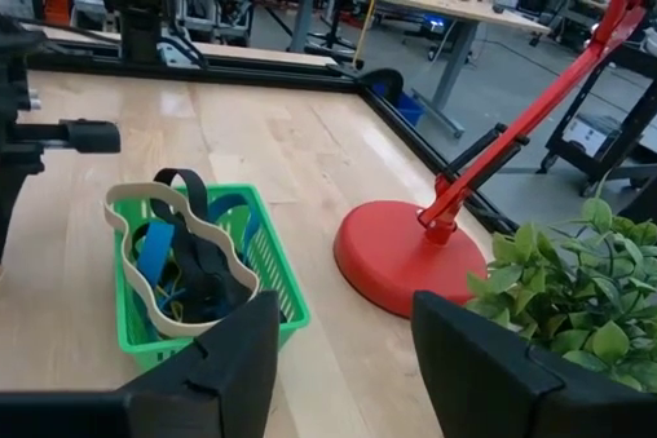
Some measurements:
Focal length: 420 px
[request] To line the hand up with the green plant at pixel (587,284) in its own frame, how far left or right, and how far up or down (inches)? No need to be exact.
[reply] 6 in to the right, 2 in down.
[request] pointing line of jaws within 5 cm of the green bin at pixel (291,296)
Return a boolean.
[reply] false
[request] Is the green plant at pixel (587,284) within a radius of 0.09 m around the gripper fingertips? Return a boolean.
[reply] false
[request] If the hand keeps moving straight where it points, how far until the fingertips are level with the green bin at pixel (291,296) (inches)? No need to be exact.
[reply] Approx. 6 in.
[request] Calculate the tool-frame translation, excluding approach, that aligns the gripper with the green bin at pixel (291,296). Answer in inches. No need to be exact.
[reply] 1 in to the left, 3 in down.
